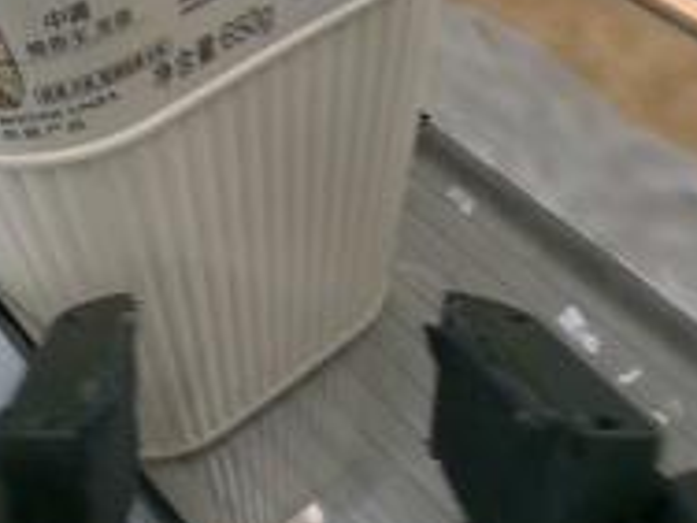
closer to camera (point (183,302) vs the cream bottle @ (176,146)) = The cream bottle @ (176,146).
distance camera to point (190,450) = 198 millimetres.
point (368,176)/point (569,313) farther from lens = Point (569,313).
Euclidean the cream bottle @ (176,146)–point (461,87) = 152 millimetres.
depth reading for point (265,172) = 138 millimetres.
